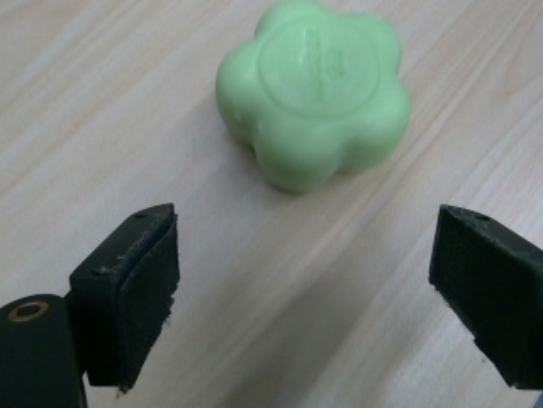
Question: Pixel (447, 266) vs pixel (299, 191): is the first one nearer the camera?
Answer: yes

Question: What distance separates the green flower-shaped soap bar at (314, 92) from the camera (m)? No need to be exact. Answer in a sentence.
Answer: The depth is 0.11 m.

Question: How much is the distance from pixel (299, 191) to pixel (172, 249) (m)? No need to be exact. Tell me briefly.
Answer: Around 0.06 m, point to point.

